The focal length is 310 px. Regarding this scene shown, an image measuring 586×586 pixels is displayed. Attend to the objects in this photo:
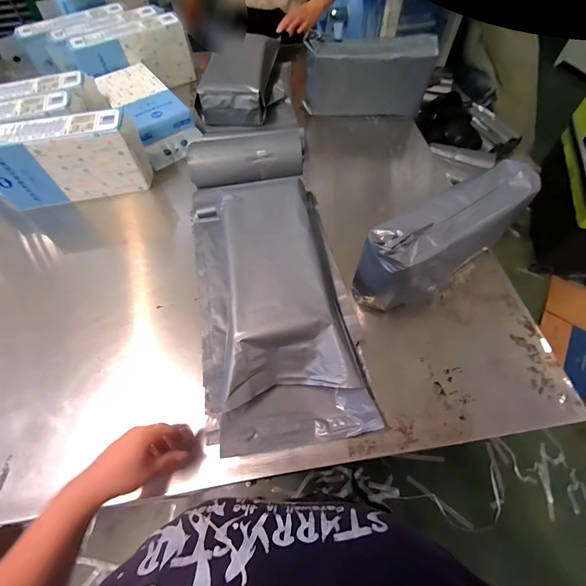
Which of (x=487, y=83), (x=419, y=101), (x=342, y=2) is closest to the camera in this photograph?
(x=419, y=101)

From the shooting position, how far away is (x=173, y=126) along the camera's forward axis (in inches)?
32.31

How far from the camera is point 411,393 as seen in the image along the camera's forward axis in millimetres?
530

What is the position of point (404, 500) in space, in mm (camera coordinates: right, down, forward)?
(435, 813, 1201)

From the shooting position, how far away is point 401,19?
1.43m

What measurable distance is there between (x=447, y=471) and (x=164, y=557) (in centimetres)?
139.7

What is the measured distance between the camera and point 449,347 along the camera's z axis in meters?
0.56

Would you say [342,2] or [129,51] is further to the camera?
[342,2]

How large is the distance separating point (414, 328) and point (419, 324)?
0.01 m

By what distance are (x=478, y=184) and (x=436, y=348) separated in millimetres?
299

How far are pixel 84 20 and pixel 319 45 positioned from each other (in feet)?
2.52

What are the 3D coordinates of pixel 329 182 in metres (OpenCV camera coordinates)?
(0.119, -0.360, 1.007)

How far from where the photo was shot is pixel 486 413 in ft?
1.69

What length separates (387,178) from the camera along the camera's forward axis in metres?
0.91

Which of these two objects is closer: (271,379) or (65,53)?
(271,379)

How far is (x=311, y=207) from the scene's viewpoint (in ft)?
2.37

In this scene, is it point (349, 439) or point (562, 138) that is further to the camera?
point (562, 138)

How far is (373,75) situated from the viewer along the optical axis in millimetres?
872

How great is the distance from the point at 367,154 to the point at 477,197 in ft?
1.60

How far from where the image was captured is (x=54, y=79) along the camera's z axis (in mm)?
777

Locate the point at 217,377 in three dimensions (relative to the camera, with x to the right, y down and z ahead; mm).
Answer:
(-130, 144, 525)

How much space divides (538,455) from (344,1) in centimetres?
272.1

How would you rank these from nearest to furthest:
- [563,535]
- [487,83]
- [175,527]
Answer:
[175,527] < [563,535] < [487,83]
